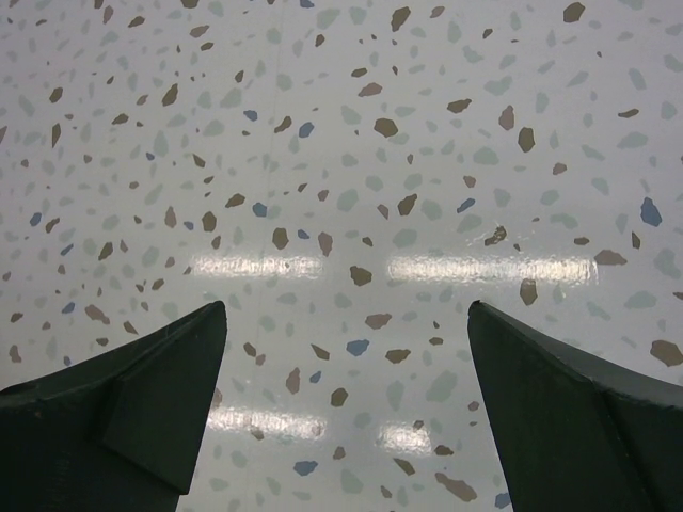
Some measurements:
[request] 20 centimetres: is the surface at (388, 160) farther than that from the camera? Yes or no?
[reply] yes
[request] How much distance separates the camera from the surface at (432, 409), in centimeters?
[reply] 31.4
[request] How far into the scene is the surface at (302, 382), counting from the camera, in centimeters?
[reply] 33.8
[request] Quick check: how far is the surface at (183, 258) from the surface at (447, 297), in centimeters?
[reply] 23.4
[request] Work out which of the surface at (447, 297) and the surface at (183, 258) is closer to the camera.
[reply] surface at (447, 297)
